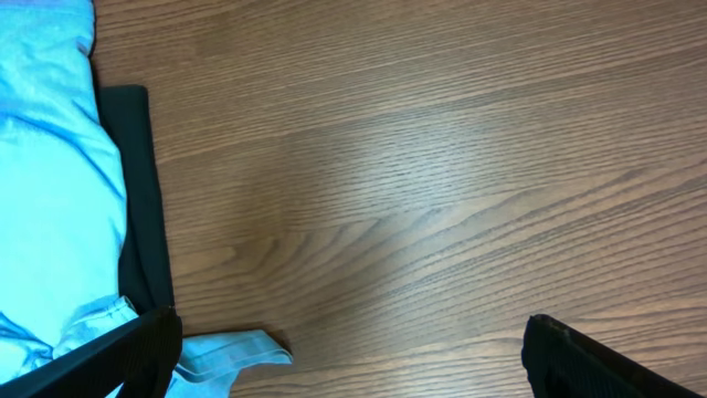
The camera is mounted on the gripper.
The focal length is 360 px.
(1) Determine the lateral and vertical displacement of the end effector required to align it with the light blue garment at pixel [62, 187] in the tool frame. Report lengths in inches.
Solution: It's 10 inches to the left and 2 inches down in the gripper's frame.
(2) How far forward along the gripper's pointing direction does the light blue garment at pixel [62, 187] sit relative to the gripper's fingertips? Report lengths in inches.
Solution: About 8 inches, forward only.
